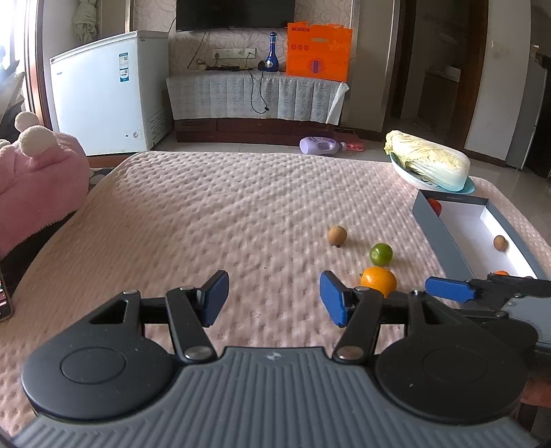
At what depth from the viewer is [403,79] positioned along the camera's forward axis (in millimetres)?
2743

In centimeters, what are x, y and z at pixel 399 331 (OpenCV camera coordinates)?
(12.1, 11.2, 21.1)

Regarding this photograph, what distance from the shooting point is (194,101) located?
159.7 centimetres

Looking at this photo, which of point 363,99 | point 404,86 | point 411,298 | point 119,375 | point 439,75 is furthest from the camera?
point 404,86

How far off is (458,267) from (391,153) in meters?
0.318

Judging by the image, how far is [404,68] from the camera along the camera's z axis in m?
2.655

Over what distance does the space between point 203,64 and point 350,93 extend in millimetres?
1223

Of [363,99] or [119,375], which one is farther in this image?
[363,99]

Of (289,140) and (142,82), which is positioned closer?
(142,82)

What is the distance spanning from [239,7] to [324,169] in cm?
180.3

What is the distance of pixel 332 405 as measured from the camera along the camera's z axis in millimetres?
43

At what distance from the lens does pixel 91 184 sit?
393 millimetres

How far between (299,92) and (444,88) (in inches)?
86.27

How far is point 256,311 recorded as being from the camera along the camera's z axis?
0.232 meters

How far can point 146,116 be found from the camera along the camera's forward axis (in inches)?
58.14

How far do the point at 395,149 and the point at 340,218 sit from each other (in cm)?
25.7

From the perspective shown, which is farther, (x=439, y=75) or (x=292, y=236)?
(x=439, y=75)

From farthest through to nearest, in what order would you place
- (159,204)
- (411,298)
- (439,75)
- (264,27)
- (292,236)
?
(439,75)
(264,27)
(159,204)
(292,236)
(411,298)

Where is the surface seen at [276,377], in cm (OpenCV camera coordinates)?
(0.0, 3.7, 5.1)

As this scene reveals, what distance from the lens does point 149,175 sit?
1.402ft

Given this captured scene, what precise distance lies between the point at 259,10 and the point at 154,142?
50.16 inches

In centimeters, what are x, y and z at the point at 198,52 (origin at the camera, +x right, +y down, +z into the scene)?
(-61.7, -132.2, 171.6)

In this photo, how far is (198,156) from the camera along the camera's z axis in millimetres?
501
